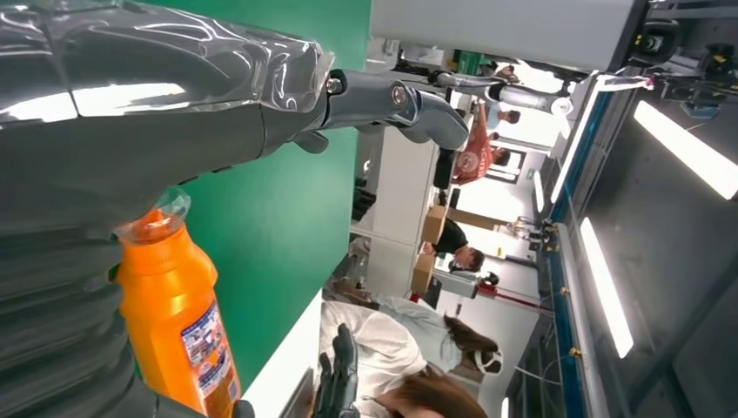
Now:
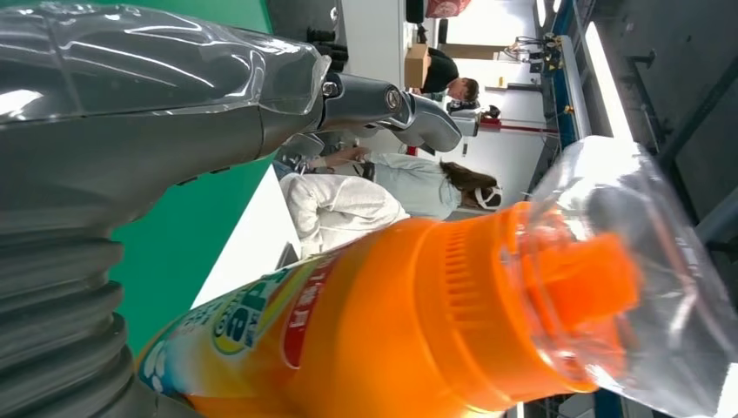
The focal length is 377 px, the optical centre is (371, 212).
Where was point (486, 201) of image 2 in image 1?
[485, 366]
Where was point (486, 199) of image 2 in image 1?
[486, 364]
